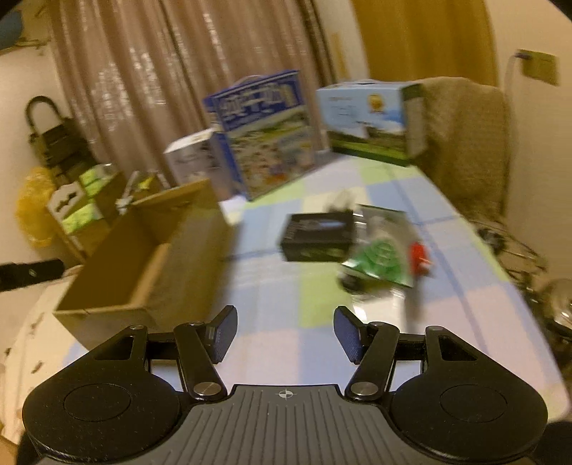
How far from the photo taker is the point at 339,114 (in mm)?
668

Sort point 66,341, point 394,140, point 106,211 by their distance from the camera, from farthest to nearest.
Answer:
point 106,211 → point 394,140 → point 66,341

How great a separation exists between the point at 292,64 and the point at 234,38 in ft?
1.308

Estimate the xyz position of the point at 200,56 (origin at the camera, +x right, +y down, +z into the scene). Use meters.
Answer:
(-0.524, -1.168, 1.268)

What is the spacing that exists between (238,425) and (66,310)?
43.4 centimetres

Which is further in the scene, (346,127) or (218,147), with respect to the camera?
(346,127)

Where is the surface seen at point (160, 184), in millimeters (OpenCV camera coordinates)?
(-674, -340, 1295)

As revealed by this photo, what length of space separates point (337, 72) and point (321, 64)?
103mm

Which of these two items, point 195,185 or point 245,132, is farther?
point 245,132

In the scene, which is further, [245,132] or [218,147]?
[218,147]

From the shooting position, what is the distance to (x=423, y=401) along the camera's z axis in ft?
0.158

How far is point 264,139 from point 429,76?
58.0cm

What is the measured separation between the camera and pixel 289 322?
0.358 metres

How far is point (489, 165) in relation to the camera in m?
0.711

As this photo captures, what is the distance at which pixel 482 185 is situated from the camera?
2.483ft

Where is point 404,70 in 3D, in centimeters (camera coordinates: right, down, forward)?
(36.3, -54.1, 62.9)

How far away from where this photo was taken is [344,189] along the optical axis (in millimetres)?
595

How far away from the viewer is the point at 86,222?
42.09 inches

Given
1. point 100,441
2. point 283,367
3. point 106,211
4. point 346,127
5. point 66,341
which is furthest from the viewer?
point 106,211

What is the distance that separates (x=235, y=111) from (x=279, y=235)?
29.5 cm

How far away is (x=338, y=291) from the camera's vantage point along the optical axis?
1.240 feet

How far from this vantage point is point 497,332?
0.242 m

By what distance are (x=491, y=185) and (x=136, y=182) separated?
165.0 cm
